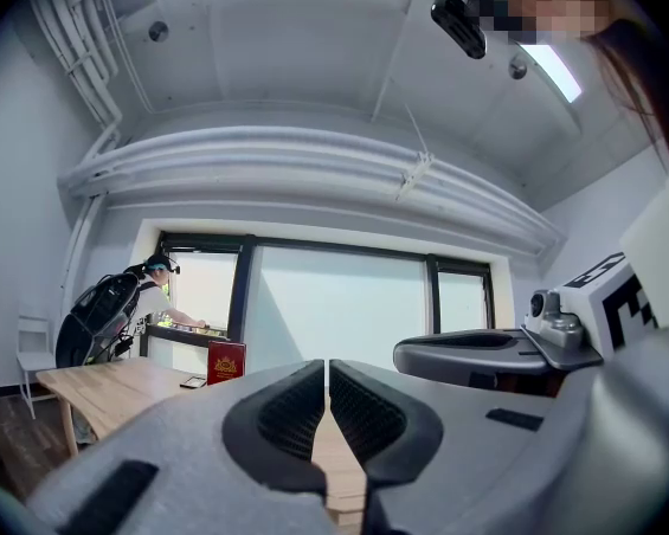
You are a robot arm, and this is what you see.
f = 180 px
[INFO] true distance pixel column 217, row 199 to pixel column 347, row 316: 5 feet
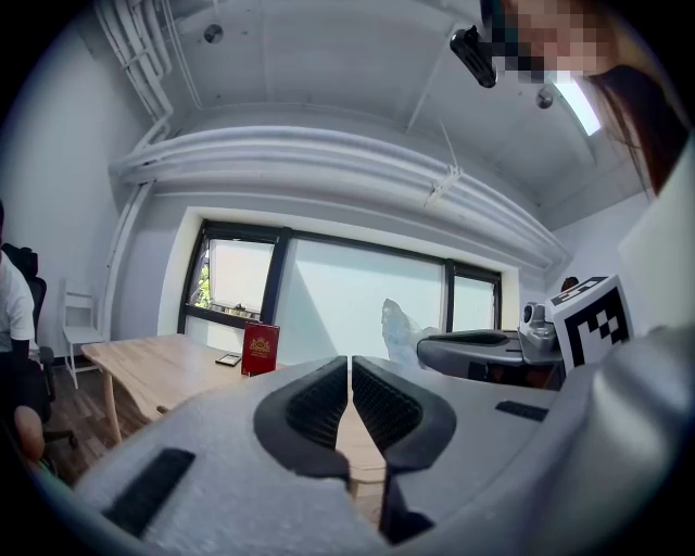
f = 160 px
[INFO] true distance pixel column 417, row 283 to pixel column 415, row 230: 2 feet
